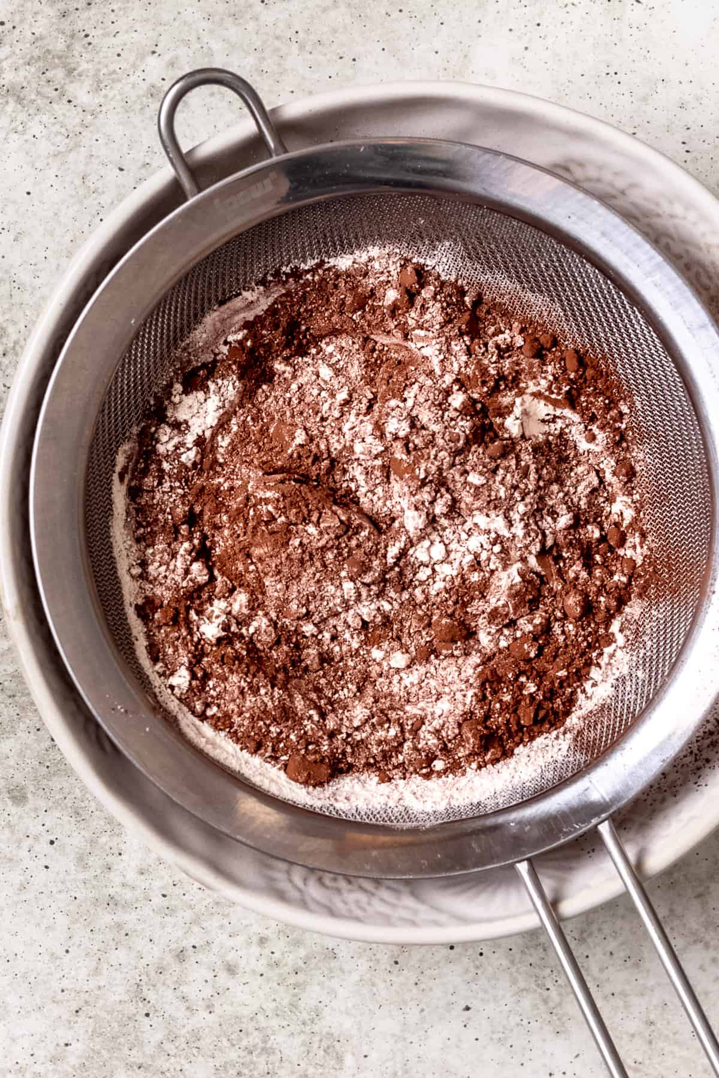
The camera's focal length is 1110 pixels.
How wide must the gripper open to fit around the sifted dry ingredient?
(A) 15.0 cm
(B) 24.7 cm
(C) 40.7 cm
(D) 67.0 cm
=> A
How broad is the fine mesh sieve at 534,296?
(A) 32.0 cm
(B) 17.7 cm
(C) 104.6 cm
(D) 57.8 cm
=> B
Tell me the distance between the fine mesh sieve at 534,296 and the sifted dry ingredient at 384,527.
(A) 0.9 cm
(B) 1.8 cm
(C) 3.9 cm
(D) 8.3 cm
=> D
